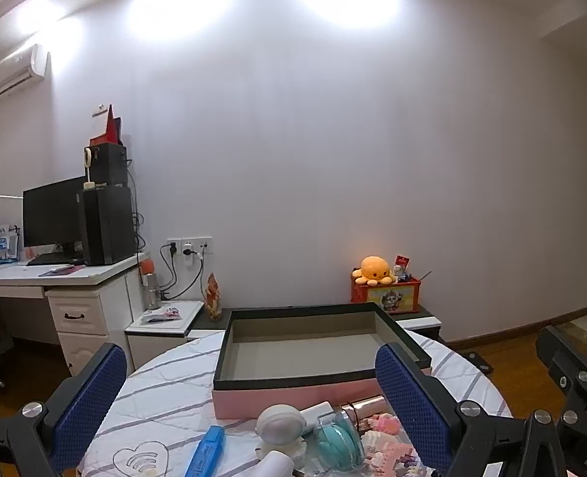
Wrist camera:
How far back from the lens is the spot at pixel <431, 66> in centimetres? Reply in plain English.
That's 147.1 cm.
How do the spot at pixel <58, 192> and the spot at pixel <240, 419> compare, which is closer to the camera? Reply in plain English.
The nearer one is the spot at pixel <240, 419>.
Looking at this photo, what's the depth of the spot at pixel <347, 237> in centimetres? Reply in plain English.
Depth: 156.2 cm.
Between the spot at pixel <58, 192> and the spot at pixel <240, 419>, how far is it in centimetres? Reply in plain English.
My estimate is 161.6 cm.
Compute the depth of the spot at pixel <180, 405> in camera coordinates. (in centimetres) Reply in plain English.
Maybe 33.0 cm.
